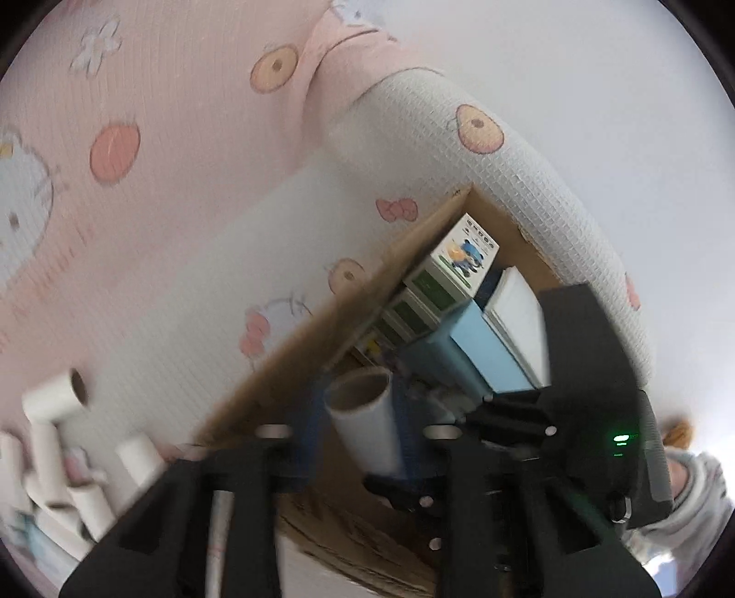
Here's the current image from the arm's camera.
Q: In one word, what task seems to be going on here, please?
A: Packing
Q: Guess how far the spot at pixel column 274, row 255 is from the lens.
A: 35.1 centimeters
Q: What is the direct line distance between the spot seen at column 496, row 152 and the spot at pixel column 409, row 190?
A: 11.4 centimeters
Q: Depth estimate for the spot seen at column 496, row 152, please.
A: 22.4 centimeters
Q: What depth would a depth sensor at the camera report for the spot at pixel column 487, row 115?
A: 22.4 centimeters
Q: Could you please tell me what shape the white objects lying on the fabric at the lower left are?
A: They are hollow cylinders, like short tubes.
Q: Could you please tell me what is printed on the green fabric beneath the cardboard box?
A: The fabric is actually pink and white rather than green, and it is printed with cartoon faces, bows and round shapes.
